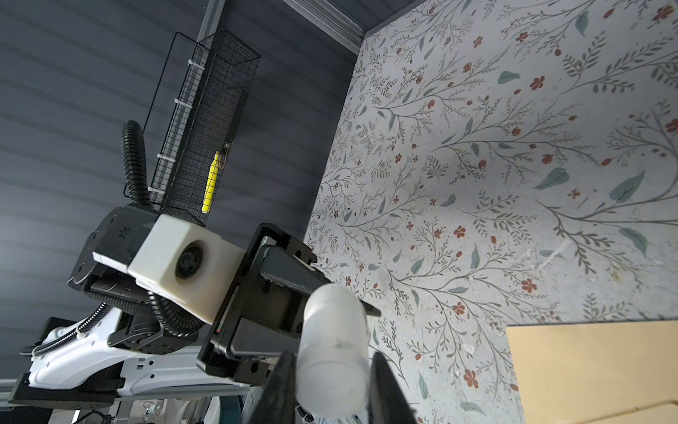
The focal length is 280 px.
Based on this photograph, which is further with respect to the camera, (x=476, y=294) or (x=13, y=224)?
(x=13, y=224)

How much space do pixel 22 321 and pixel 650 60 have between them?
3.485 ft

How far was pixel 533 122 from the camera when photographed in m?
0.351

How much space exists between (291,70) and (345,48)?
0.193 meters

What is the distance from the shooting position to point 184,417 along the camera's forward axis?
1.101m

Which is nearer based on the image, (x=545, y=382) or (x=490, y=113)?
(x=545, y=382)

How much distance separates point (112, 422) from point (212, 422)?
0.269 m

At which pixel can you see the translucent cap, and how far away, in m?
(334,353), 0.083 m

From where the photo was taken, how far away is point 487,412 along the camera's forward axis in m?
0.315

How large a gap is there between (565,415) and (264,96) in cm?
78.8

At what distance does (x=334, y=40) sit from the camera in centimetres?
82.7

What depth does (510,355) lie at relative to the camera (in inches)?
12.26

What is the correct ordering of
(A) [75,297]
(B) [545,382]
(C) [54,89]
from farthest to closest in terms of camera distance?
(A) [75,297]
(C) [54,89]
(B) [545,382]

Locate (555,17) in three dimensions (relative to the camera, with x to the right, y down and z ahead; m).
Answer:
(0.276, -0.232, 0.359)

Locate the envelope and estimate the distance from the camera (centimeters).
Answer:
(624,366), 24.0 centimeters

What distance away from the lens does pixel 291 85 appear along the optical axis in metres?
0.781

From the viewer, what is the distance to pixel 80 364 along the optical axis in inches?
13.13

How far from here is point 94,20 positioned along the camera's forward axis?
55.7 centimetres

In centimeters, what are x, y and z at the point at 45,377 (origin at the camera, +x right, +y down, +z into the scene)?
(-36.0, 19.0, 33.9)
